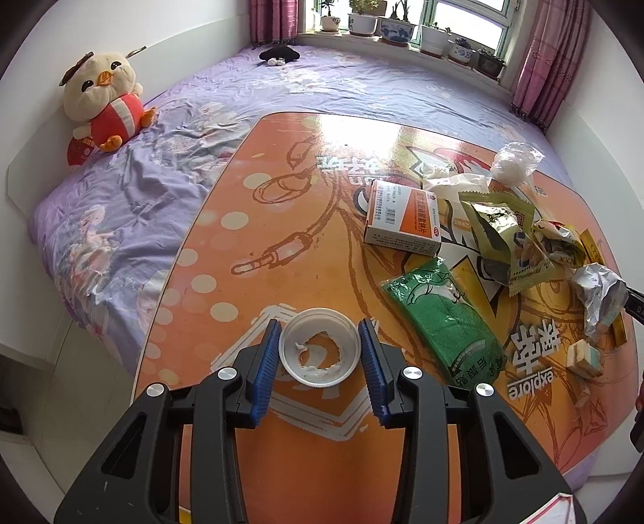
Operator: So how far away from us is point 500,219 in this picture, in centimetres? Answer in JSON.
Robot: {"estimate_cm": 12.9}
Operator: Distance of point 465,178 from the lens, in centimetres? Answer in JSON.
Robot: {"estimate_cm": 17.7}
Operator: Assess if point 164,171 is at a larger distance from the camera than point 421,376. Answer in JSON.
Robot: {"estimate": true}
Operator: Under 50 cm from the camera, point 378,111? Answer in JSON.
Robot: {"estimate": false}
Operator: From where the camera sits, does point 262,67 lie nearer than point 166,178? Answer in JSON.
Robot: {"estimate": false}
